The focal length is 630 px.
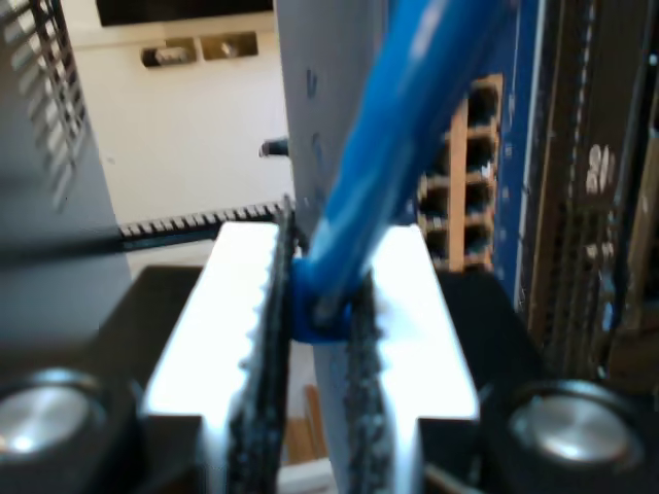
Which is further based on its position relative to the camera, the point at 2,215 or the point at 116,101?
the point at 116,101

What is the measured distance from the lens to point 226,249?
0.318 feet

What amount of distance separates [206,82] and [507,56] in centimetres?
234.6

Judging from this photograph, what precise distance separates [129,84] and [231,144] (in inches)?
17.07

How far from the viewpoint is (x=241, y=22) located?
2294 mm

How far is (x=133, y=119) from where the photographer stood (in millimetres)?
2427

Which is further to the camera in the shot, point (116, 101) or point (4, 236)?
point (116, 101)

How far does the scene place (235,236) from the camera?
0.332ft

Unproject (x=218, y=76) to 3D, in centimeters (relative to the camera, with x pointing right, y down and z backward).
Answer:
(-44.8, -63.8, -238.6)

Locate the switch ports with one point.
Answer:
(469, 175)

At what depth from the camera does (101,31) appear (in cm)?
226.9

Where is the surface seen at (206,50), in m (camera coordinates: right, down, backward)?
(-0.483, -0.718, -2.333)

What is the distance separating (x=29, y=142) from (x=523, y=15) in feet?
0.96

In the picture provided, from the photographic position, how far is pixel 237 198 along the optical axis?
8.675 ft

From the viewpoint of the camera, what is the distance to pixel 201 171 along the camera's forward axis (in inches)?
101.04

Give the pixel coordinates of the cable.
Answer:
(396, 154)

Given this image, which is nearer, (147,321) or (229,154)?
(147,321)

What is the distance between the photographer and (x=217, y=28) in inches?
90.41

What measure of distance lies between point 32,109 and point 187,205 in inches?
91.08
